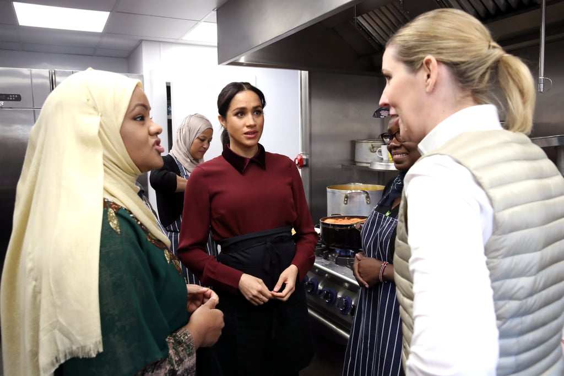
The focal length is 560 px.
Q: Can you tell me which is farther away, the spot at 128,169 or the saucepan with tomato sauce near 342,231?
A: saucepan with tomato sauce near 342,231
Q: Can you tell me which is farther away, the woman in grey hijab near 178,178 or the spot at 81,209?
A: woman in grey hijab near 178,178
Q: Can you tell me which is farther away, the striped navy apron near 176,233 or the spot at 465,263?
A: striped navy apron near 176,233
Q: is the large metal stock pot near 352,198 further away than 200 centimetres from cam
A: Yes
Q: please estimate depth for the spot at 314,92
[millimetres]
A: 3830
